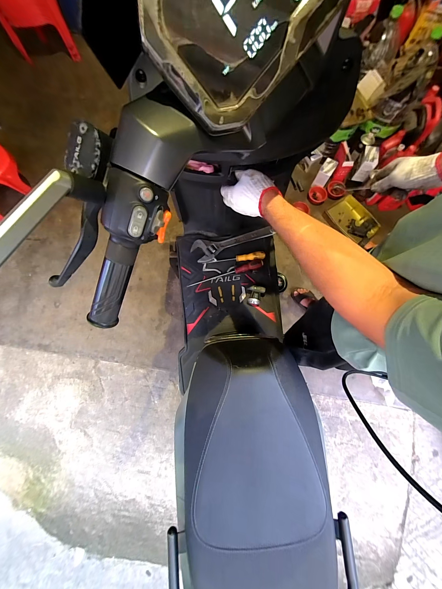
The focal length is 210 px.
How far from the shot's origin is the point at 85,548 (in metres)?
1.253

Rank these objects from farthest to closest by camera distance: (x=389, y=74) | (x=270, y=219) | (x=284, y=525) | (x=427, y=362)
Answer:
(x=389, y=74)
(x=284, y=525)
(x=270, y=219)
(x=427, y=362)

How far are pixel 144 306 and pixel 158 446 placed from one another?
783 mm

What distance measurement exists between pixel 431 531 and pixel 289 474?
125.7 centimetres

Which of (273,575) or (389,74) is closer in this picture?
(273,575)

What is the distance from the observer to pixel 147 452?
3.910ft

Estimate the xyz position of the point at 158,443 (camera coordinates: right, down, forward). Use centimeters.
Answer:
(-34.7, 82.7, 118.7)

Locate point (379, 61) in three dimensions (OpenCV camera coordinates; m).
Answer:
(1.096, -1.610, 1.482)

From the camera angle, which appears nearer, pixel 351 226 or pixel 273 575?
pixel 273 575

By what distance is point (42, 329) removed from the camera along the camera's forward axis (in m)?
1.293

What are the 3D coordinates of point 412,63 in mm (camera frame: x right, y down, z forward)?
(1250, -1504, 1398)

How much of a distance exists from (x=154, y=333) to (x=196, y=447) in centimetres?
86.9

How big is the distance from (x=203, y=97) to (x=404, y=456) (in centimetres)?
170.6

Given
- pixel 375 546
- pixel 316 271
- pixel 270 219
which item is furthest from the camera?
pixel 375 546

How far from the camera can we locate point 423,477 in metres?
1.105

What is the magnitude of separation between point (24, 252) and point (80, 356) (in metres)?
0.862

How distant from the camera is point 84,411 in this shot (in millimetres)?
1245

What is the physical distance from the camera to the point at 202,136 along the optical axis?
0.207 metres

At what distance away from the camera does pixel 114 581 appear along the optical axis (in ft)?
3.961

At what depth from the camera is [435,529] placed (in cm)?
106.2

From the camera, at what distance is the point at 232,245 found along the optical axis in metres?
0.876

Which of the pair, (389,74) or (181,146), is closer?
(181,146)

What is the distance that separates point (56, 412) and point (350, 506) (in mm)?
1697
